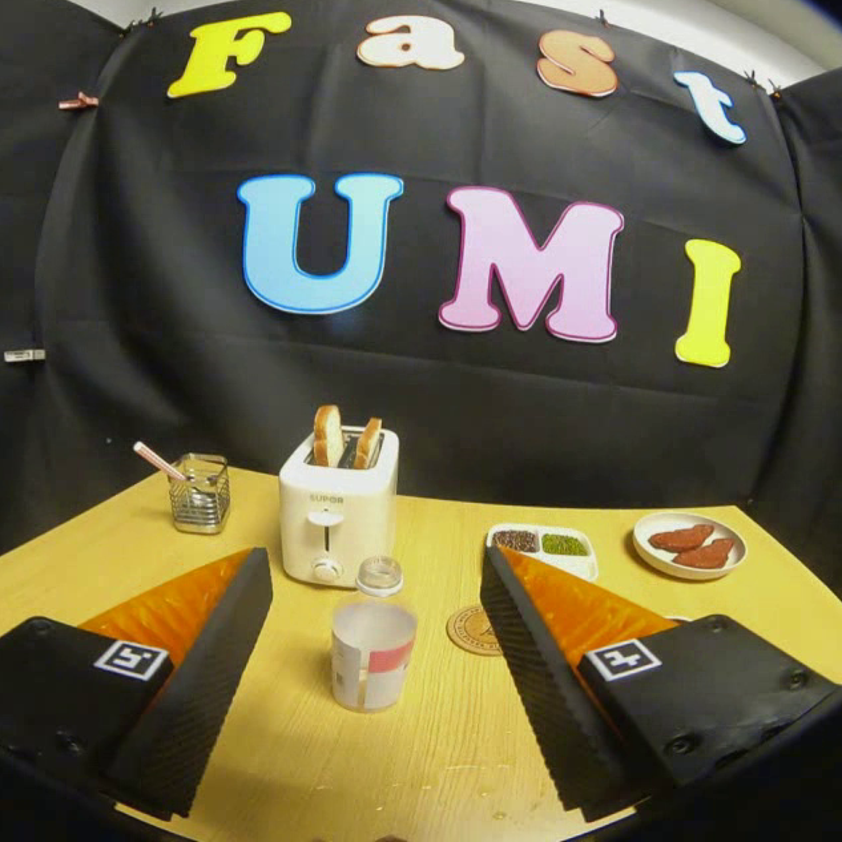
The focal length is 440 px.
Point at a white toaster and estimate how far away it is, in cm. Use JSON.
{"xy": [337, 500], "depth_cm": 41.8}
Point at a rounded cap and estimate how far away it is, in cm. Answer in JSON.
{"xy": [378, 573], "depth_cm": 24.4}
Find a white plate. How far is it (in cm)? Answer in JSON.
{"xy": [661, 520], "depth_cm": 57.8}
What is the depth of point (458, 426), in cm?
79.1
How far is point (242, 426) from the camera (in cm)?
79.5
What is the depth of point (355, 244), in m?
0.75
